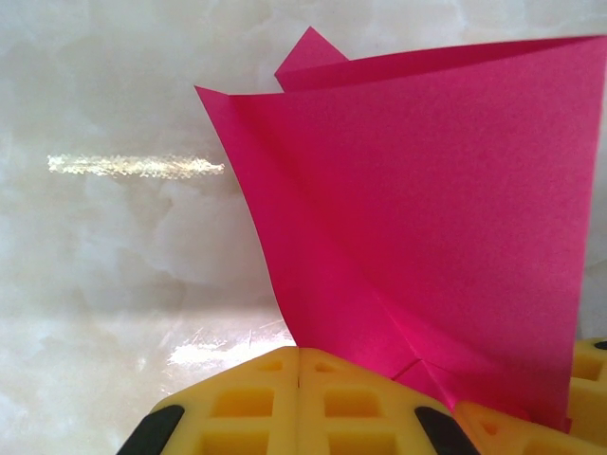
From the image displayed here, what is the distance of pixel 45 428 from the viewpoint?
124 millimetres

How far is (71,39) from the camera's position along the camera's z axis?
10.0cm

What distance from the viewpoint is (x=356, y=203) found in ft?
0.35

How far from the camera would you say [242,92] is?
0.349 ft

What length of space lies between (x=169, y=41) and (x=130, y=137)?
0.095ft

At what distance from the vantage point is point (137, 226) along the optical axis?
112mm

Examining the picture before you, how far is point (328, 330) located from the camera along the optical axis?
122 mm

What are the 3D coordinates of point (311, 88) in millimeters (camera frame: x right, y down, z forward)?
(4, -40, 105)

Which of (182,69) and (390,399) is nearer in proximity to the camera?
(390,399)

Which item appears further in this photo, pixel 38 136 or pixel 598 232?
pixel 598 232

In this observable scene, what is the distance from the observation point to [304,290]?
12.0cm

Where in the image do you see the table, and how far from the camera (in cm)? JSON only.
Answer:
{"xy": [114, 265], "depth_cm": 11.4}

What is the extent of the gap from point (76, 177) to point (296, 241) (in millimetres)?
67

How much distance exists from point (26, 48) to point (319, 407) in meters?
0.12

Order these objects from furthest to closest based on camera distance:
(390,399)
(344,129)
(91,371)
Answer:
1. (91,371)
2. (344,129)
3. (390,399)

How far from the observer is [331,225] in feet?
0.38

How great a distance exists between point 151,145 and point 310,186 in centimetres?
4.8

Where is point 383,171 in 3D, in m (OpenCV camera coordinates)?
(0.023, -0.016, 0.100)
